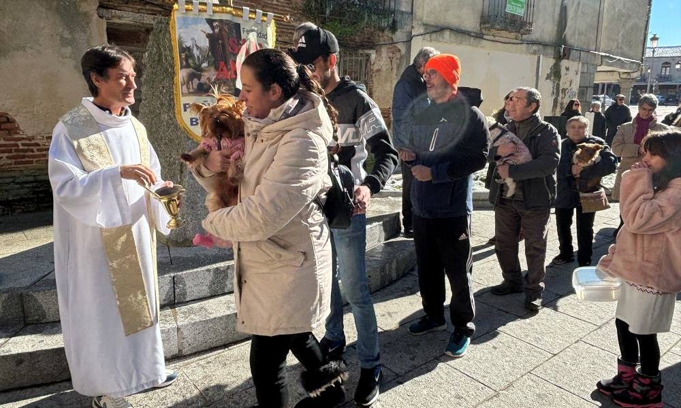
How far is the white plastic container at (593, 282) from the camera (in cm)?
283.4
